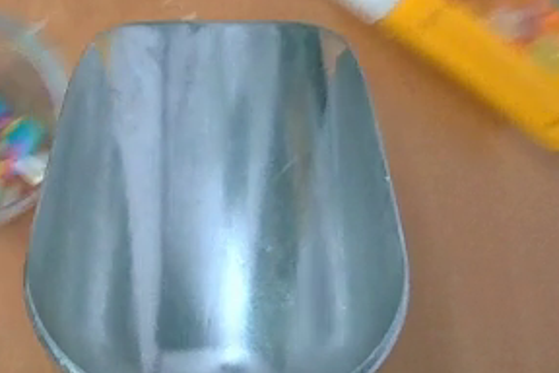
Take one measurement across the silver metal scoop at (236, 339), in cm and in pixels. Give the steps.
True size ≈ 4.9 cm
Opposite edges: (41, 339), (394, 339)
Apparent size = 394 - 41 = 353 px
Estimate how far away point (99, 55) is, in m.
0.15
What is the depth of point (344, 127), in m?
0.14
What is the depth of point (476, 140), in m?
0.41
